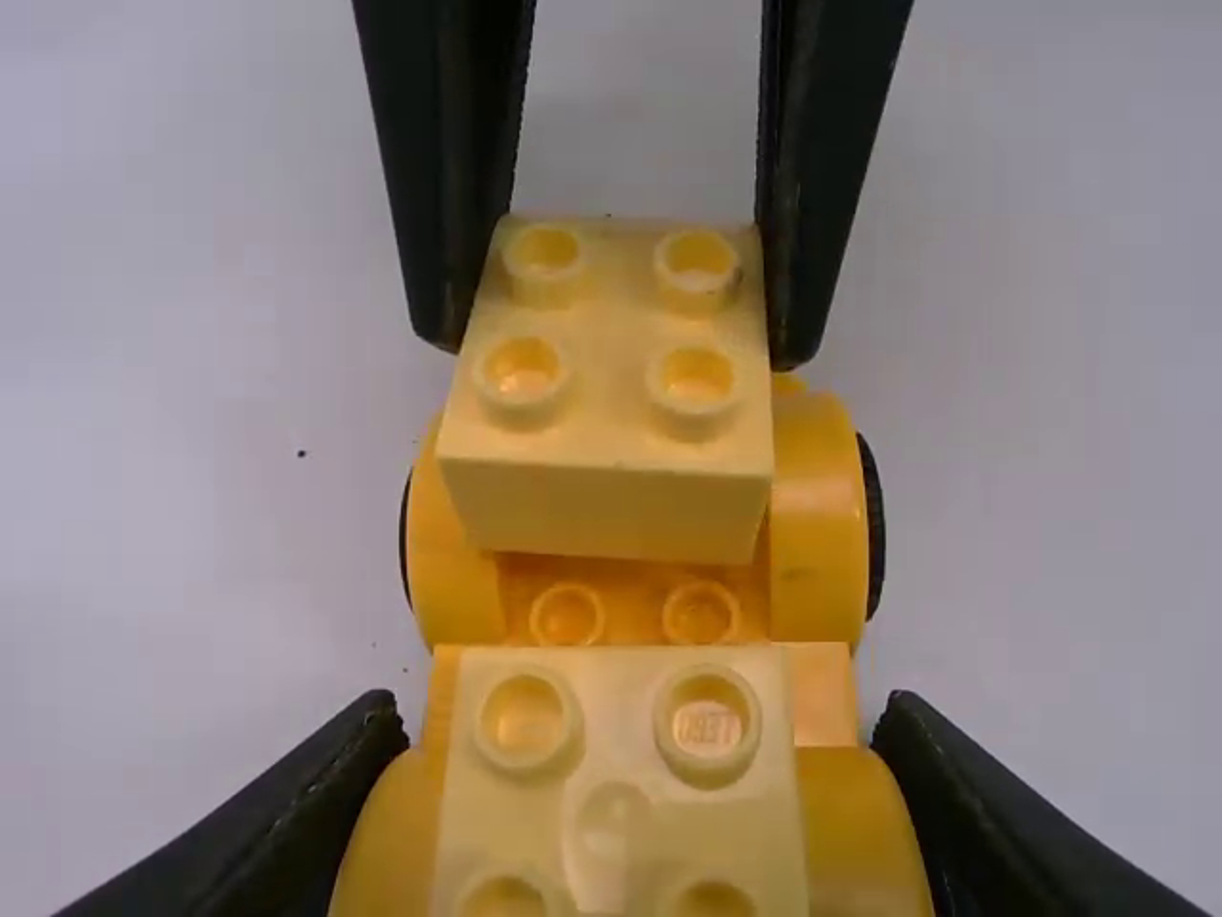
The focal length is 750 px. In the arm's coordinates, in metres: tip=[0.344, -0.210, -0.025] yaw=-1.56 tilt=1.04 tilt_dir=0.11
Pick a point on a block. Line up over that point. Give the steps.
Block: pixel (608, 419)
Where the gripper would land: (631, 736)
Error right in the picture ≈ 0.005 m, after correcting for the viewing angle (in raw pixels, the point is left of the landing spot)
Error up in the picture ≈ 0.020 m
Picture right, in the arm's axes = (cos(yaw), sin(yaw)) = (cos(-1.56), sin(-1.56)) = (0.011, -1.000)
Picture up, in the arm's axes = (-sin(yaw), cos(yaw)) = (1.000, 0.011)
Move = error right * picture right + error up * picture up = 0.005 * (0.011, -1.000) + 0.020 * (1.000, 0.011) = (0.020, -0.005) m
New position = tip + move = (0.344, -0.210) + (0.020, -0.005) = (0.364, -0.215) m
Distance to move = sqrt(0.020^2 + (-0.005)^2) = 0.021 m
Already lined up (within 0.02 m)? 0.021 >= 0.02, so no
